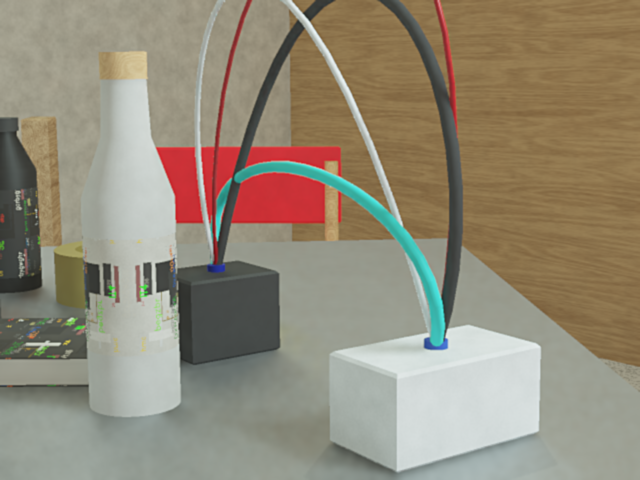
> I'd like the distance from the camera to the bottle at (129, 254).
27.1 in.
> In the actual world, the bottle at (129, 254) is how far from the spot at (13, 365)?
5.9 in.
> Need the camera-distance difference: the spot at (474, 64) minus the spot at (129, 260).
134.3 in.
> What's the front-to-back distance from the spot at (13, 365) to the spot at (467, 116), relative to the camera?
133.2 in.
> how far apart the spot at (467, 116) and the spot at (18, 343)
136.9 in.
